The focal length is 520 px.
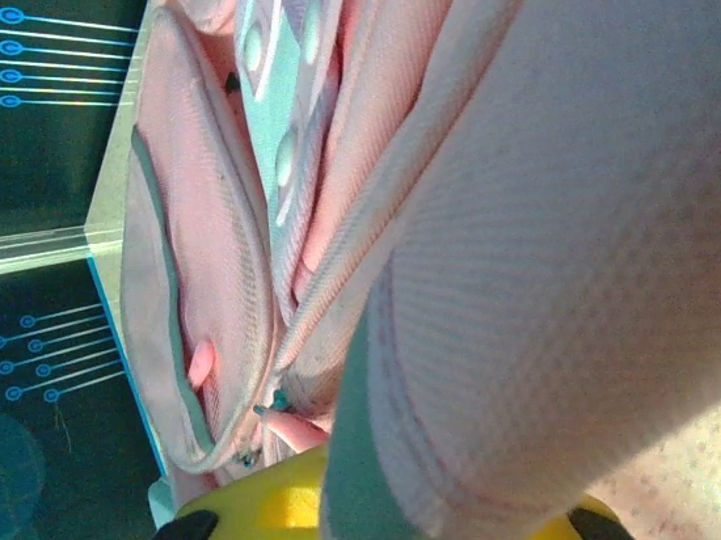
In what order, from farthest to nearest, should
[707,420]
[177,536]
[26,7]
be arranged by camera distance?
1. [26,7]
2. [707,420]
3. [177,536]

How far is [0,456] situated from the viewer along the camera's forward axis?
2.192ft

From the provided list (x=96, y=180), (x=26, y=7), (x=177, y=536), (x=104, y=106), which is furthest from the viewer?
(x=96, y=180)

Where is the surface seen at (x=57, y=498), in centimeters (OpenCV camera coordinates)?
(-39.5, 29.8, 68.3)

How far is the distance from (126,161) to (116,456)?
434mm

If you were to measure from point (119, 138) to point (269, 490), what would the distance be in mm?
554

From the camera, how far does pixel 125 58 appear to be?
0.499 m

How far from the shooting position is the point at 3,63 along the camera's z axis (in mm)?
456

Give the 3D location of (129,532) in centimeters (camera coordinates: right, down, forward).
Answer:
(-31.4, 35.8, 70.9)

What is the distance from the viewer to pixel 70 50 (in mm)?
468

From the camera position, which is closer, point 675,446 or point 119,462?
point 675,446

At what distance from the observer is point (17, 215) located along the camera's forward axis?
691 mm

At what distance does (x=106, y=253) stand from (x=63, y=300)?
5.74 inches

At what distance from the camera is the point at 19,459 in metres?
0.677

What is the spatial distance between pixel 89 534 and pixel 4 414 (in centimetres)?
19.2

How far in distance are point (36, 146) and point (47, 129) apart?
3.5 centimetres

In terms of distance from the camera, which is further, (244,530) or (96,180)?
(96,180)

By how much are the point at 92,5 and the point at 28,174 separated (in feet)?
0.894

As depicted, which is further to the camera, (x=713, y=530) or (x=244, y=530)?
(x=713, y=530)

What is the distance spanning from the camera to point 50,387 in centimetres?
72.2

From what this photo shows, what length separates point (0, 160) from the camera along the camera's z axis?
57.6 centimetres

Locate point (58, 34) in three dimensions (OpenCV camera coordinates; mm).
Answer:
(-260, -203, 448)

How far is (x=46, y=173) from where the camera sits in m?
0.628
